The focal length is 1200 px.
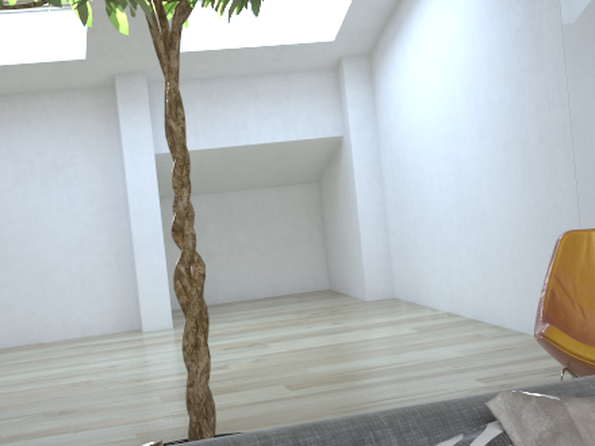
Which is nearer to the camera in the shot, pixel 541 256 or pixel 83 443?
pixel 83 443

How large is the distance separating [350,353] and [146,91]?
2.61 m

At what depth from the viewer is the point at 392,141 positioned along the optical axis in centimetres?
810

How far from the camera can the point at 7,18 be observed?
7559 millimetres

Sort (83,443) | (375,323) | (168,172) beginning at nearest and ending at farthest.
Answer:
(83,443), (375,323), (168,172)

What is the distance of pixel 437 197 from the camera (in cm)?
741

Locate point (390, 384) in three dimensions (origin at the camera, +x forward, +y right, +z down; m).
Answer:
(5.41, 0.42, 0.73)

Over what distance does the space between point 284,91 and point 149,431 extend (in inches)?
153

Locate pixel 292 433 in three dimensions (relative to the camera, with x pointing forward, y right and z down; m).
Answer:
(1.72, -0.01, 0.30)

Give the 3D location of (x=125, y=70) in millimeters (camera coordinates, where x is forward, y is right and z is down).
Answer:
(7936, -1128, -1000)

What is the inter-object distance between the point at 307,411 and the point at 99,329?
134 inches

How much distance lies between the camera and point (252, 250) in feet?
30.3

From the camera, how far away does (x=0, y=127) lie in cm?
795

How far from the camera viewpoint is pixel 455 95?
22.8 ft

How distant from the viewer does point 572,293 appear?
4.01 metres

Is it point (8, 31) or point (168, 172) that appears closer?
point (8, 31)

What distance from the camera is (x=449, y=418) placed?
175 centimetres

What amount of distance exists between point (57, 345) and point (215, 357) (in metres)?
1.60

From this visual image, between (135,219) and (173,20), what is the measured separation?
6012 millimetres

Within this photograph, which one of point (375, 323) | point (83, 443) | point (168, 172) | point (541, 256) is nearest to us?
point (83, 443)

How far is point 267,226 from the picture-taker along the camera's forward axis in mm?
9255

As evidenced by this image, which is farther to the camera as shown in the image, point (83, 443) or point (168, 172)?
point (168, 172)

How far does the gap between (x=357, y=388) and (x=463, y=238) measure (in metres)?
1.93
